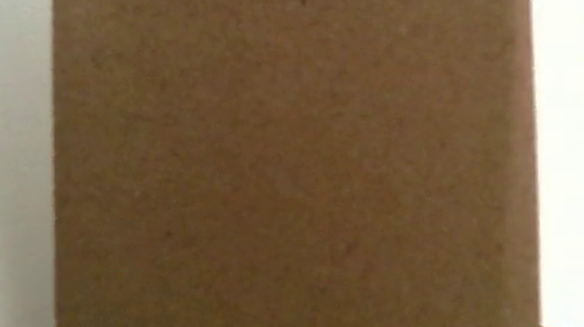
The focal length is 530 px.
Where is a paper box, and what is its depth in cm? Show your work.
Location: (296, 105)
Edge pixels: (56, 131), (533, 128)
Size in pixels = √((533 − 56)² + (131 − 128)²) = 477 px
Actual size ≈ 4.3 cm
Depth = focal length × actual size ÷ size in pixels = 530 × 4.3 ÷ 477 = 4.8 cm
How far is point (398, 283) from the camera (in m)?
0.047
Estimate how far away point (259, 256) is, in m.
0.047
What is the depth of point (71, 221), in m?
0.047
